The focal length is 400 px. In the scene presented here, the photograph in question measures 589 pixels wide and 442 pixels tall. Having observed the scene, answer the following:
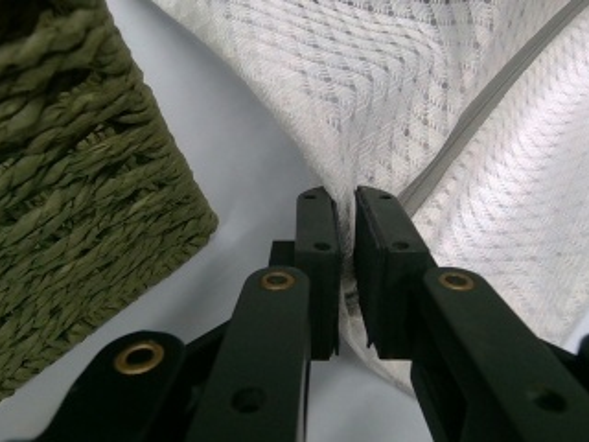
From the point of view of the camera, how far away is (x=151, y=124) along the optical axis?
0.249 feet

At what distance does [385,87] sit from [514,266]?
0.076 m

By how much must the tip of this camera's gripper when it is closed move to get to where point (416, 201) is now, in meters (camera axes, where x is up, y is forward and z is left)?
(0.009, 0.023, -0.026)

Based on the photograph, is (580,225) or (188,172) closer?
(188,172)

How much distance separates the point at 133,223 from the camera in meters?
0.100

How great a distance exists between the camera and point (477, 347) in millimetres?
54

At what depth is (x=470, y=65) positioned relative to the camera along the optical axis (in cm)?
14.6

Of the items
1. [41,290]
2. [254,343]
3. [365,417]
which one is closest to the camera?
[254,343]

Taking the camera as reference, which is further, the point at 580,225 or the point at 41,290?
the point at 580,225

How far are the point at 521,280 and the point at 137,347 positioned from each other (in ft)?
0.408

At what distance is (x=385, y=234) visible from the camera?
0.269ft

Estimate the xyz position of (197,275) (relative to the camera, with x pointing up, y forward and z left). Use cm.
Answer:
(-1.8, 13.6, 3.2)

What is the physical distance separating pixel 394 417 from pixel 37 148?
0.382ft

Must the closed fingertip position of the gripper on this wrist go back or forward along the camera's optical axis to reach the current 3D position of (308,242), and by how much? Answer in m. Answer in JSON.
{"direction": "back", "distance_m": 0.028}

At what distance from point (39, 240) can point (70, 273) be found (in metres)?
0.018

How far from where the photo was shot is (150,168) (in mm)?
87

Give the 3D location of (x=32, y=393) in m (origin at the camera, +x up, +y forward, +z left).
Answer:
(-0.051, 0.122, 0.077)

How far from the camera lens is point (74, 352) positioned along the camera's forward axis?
12.6cm

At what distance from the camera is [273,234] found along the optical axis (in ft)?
0.464

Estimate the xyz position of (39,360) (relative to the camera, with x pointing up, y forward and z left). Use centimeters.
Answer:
(-3.9, 11.5, 7.1)

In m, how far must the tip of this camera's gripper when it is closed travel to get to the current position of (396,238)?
0.031

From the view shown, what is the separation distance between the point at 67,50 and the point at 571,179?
171 millimetres

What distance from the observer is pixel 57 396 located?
122mm

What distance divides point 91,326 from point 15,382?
23mm

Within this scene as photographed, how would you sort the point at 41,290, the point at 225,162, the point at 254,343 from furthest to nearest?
the point at 225,162
the point at 41,290
the point at 254,343

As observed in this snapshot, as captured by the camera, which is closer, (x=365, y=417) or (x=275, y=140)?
(x=365, y=417)

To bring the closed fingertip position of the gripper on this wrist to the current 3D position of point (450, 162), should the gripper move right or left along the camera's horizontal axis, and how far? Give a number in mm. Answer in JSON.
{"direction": "right", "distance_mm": 40}
